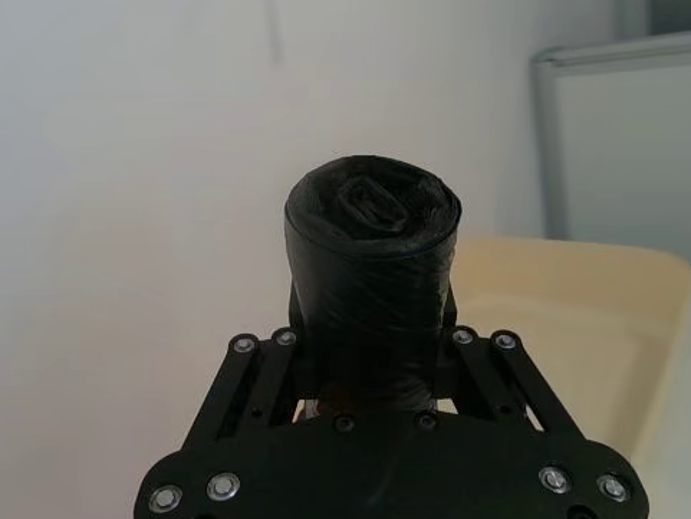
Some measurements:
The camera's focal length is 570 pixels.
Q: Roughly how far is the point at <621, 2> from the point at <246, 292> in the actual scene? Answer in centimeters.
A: About 82.8 cm
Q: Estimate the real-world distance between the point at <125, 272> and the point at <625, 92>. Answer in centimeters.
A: About 60.8 cm
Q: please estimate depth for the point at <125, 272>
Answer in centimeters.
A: About 36.2 cm
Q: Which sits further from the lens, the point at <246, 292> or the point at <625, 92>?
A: The point at <625, 92>
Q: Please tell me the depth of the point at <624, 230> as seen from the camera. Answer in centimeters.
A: About 74.4 cm
